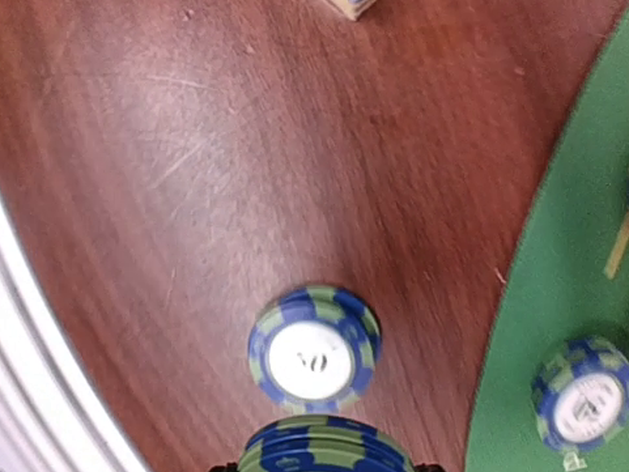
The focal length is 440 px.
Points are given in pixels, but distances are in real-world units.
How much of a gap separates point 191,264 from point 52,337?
7.5 centimetres

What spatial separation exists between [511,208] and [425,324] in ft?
0.152

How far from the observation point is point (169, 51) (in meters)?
0.128

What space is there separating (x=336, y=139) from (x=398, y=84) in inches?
0.97

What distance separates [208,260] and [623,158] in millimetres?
140

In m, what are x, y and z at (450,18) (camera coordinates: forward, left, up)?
(0.117, -0.040, 0.065)

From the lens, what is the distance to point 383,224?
0.437 ft

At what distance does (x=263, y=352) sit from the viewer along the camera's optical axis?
13.6 cm

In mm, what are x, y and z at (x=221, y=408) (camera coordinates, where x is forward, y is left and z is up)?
(154, 35, -64)

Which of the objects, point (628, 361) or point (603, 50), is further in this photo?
point (628, 361)

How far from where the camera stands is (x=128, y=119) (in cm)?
13.4

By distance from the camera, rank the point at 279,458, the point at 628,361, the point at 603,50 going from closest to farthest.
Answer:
the point at 279,458 < the point at 603,50 < the point at 628,361

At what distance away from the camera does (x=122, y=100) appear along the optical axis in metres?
0.132

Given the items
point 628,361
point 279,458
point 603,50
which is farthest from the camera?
point 628,361

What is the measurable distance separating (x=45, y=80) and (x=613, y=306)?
216 mm

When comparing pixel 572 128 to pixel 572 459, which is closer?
pixel 572 128

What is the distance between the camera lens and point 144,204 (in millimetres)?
139

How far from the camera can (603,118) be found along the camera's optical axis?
116 millimetres

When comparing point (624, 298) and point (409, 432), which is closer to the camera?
point (624, 298)

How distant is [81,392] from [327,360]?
0.357ft

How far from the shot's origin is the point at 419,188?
0.425 feet

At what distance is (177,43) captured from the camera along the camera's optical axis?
0.416 feet

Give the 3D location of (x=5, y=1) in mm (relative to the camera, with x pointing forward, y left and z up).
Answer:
(127, 120, 92)
